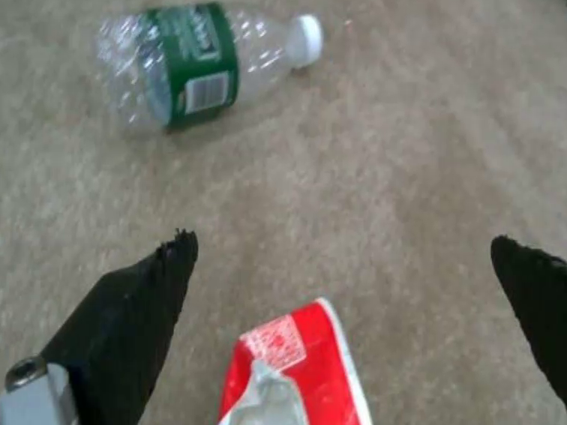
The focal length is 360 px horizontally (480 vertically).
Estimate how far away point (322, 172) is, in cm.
31.4
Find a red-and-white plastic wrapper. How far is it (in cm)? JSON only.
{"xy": [295, 420], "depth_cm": 19.9}
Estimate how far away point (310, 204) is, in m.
0.297
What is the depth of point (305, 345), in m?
0.224
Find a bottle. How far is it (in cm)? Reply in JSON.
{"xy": [178, 63], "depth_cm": 25.0}
